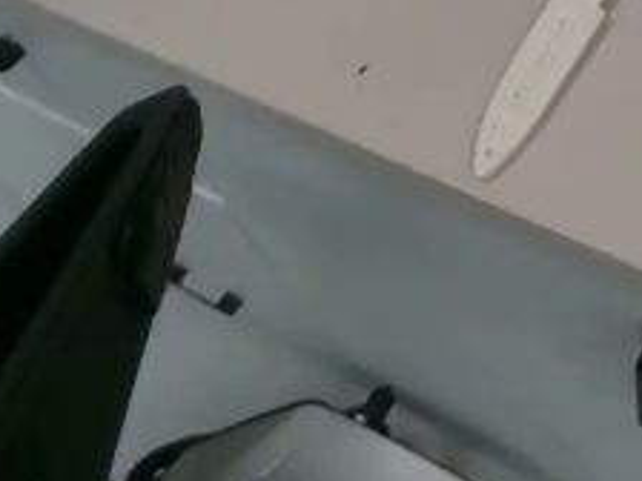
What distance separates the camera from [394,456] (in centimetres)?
93.6

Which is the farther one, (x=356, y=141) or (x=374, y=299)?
(x=374, y=299)

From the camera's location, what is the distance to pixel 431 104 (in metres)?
0.417

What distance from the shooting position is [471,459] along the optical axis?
1.099 metres

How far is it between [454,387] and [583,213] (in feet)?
1.618

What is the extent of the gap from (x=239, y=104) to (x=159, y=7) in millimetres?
79

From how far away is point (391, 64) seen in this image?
17.06 inches

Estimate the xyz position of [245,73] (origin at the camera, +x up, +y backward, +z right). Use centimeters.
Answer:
(8.0, -45.7, -3.5)

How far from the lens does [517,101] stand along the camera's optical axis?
399 mm

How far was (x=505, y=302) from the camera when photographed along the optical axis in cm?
51.5

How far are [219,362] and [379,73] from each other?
2.904ft

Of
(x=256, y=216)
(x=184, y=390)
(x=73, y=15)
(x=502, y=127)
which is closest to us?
(x=502, y=127)

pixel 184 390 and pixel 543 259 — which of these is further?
pixel 184 390

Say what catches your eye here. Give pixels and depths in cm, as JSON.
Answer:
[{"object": "knife", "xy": [568, 27], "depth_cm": 40.5}]

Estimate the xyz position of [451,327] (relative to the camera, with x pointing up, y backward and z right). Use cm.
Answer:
(-6.1, -65.5, 9.1)

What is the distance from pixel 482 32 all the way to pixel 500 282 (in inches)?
5.34

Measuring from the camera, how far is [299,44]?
456 millimetres

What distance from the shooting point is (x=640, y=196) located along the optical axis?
367mm
